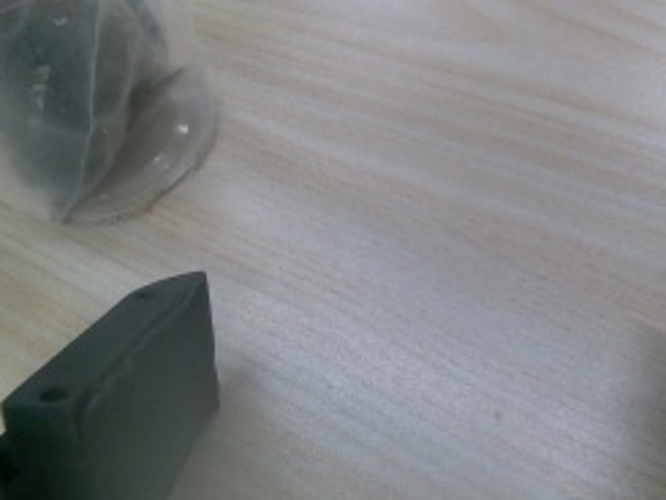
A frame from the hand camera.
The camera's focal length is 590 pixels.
depth of the point at (x=42, y=251)
Roughly 125 millimeters.
How much farther off is the point at (x=574, y=96) than the point at (x=515, y=392)?
Roughly 32 millimeters.
Please determine whether the point at (x=85, y=156) is closer to the camera than the point at (x=509, y=498).
No.
From where this photo was taken, how far away is the point at (x=313, y=39)?
Roughly 149 millimeters.
